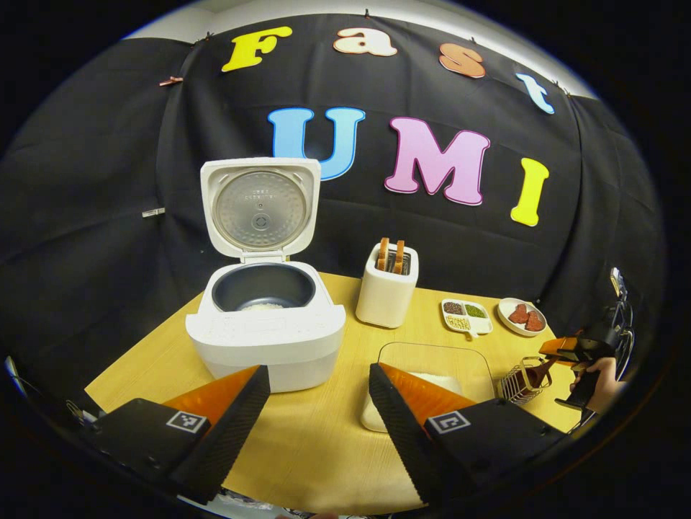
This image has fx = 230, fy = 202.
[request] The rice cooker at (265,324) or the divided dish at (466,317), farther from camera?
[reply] divided dish
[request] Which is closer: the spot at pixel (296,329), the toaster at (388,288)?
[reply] spot at pixel (296,329)
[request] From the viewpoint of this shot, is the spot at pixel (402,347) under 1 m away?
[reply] Yes
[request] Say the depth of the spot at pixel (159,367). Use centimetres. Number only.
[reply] 30.6
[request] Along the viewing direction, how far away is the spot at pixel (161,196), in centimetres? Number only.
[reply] 67.7
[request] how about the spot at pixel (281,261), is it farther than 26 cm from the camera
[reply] Yes
